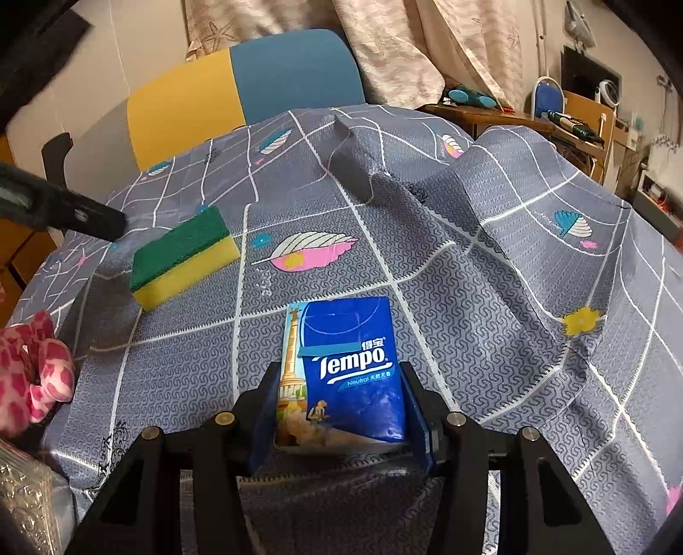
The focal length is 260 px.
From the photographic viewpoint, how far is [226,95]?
535mm

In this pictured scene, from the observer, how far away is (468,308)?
5.28 inches

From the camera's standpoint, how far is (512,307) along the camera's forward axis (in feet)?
0.427

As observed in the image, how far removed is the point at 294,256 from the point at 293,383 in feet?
0.381

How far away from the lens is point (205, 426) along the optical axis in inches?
2.70

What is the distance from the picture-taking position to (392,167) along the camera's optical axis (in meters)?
0.257

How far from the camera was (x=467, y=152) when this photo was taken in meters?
0.214

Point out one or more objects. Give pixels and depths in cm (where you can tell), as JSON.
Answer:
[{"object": "pink spotted soft toy", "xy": [30, 376]}, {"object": "silvery packet", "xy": [26, 504]}, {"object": "cloth ridge", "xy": [354, 167], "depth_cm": 23.9}, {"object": "blue Tempo tissue pack", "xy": [342, 372], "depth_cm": 10.1}]

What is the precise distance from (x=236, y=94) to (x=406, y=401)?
32.92 inches

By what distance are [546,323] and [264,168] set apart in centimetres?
40.0

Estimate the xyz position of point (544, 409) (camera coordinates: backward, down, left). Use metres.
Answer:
(-0.080, 0.048, -0.090)

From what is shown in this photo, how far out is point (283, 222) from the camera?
233mm

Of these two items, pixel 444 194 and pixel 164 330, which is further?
pixel 444 194

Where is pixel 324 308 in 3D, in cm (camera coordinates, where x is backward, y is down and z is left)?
(-12.5, 0.5, 0.7)

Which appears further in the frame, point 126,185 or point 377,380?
point 126,185

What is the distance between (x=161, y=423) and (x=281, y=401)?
89mm

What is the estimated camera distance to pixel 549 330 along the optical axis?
11.3cm

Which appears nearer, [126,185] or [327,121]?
[327,121]
